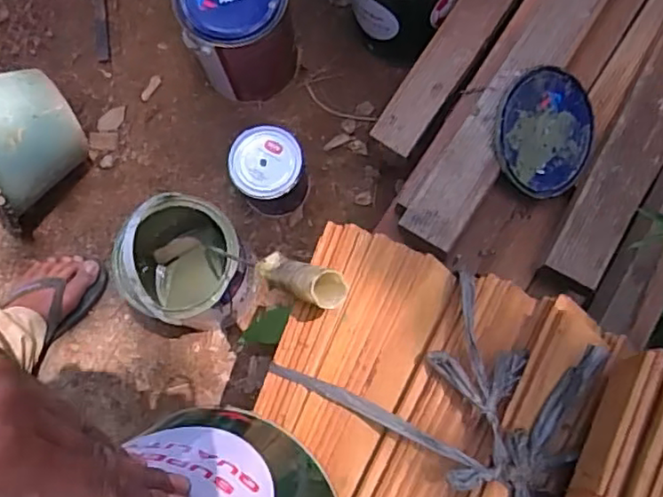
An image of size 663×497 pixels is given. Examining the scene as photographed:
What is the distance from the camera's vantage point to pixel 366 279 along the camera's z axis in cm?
54.4

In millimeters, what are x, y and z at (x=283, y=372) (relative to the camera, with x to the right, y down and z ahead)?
(-41, 106, 535)

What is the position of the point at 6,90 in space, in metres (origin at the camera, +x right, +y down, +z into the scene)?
(-0.470, -0.230, 0.906)

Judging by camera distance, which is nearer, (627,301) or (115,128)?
(627,301)

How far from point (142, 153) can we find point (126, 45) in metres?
0.204

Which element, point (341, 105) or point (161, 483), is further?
point (341, 105)

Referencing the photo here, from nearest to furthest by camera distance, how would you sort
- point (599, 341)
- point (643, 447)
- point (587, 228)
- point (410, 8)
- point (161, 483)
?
point (161, 483) → point (643, 447) → point (599, 341) → point (587, 228) → point (410, 8)

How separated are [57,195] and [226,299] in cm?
42.3

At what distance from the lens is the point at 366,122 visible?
1.058 m

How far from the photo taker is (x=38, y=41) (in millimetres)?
1105

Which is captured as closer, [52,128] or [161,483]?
[161,483]

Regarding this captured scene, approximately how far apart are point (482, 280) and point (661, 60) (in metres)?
0.473

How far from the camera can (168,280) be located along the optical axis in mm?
994

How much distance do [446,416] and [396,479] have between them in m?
0.068

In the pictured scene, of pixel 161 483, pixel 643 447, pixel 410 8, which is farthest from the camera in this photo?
pixel 410 8

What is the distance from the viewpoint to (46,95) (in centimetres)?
92.9

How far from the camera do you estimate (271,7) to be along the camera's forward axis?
0.901 meters

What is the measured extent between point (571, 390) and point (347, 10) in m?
0.829

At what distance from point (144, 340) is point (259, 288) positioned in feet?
0.668

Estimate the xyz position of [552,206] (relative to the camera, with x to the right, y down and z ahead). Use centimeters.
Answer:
(30.5, -5.8, 86.3)

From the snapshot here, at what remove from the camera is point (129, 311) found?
3.306 feet

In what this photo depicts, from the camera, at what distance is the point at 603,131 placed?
0.815m

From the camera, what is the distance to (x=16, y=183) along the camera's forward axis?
36.12 inches
